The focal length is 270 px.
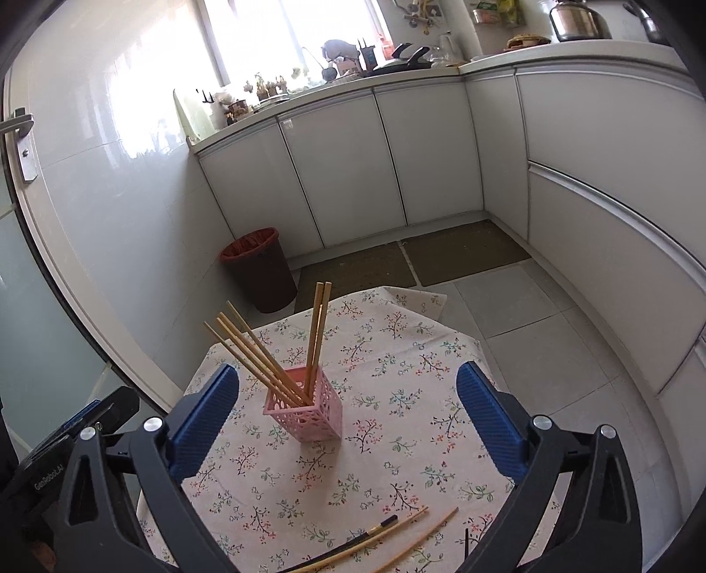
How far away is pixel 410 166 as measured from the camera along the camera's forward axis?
105.5cm

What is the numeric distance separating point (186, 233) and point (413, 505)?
1.024m

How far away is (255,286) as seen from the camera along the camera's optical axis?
105.3 cm

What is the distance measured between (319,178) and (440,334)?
88.0 centimetres

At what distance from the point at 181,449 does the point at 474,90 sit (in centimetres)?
125.0

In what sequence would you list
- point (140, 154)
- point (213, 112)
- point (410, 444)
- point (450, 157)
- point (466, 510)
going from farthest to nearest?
point (213, 112) → point (450, 157) → point (140, 154) → point (410, 444) → point (466, 510)

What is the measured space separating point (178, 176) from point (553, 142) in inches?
49.93

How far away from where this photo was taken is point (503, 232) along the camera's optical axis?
43.31 inches

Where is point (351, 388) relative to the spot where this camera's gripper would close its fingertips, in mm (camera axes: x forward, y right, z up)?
(295, 4, -121)

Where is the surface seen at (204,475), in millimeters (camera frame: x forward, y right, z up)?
(335, -245, -313)

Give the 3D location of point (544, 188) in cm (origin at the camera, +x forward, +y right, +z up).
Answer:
(64.2, 61.6, 32.2)

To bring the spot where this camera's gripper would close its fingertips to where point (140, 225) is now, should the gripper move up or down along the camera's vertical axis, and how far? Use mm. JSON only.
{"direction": "up", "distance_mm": 237}

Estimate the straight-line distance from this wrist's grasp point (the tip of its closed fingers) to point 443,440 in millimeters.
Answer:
272

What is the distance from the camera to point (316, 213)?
3.843 ft

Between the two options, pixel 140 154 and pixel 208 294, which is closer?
pixel 140 154

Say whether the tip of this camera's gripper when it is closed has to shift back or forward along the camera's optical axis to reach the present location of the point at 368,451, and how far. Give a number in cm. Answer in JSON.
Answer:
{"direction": "forward", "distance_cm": 19.8}

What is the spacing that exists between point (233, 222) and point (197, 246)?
11.92 inches

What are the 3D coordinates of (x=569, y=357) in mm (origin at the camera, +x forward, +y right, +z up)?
(551, 615, -182)

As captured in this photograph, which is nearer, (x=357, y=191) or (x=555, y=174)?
(x=555, y=174)

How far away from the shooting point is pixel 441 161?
3.407 feet

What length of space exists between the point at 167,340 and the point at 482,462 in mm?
810

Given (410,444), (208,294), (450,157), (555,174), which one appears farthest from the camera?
(450,157)

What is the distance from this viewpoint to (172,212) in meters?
0.788

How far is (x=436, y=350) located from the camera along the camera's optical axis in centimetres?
43.3

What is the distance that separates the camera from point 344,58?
1093mm

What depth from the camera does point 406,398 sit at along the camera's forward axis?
0.379m

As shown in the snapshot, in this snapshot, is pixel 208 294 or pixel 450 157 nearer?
pixel 208 294
